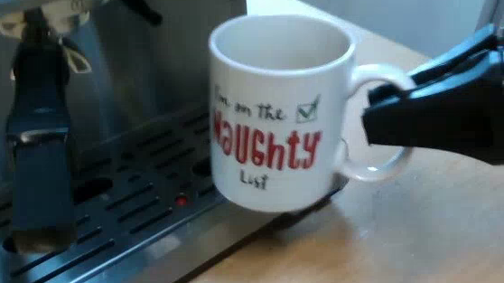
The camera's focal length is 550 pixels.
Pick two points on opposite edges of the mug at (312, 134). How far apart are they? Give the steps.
Actual size ≈ 11.1 cm
Endpoints: (311, 17), (313, 202)
Size in the image = √((313 - 311)² + (202 - 17)²) = 185 px
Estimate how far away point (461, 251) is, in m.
0.45
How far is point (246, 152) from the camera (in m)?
0.32
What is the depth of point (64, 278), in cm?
34.1
